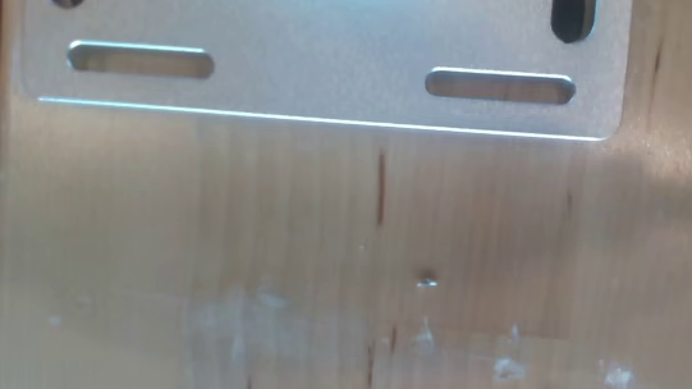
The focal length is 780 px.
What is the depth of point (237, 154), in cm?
17.5
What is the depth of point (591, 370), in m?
0.176
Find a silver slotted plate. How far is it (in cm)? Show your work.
Location: (321, 78)
Edges: (21, 45), (627, 45)
Size in pixels = 627 − 21 = 606 px
Actual size ≈ 12.9 cm
Distance from the camera = focal length × actual size ÷ size in pixels = 780 × 12.9 ÷ 606 = 16.6 cm
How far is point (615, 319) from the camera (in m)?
0.175
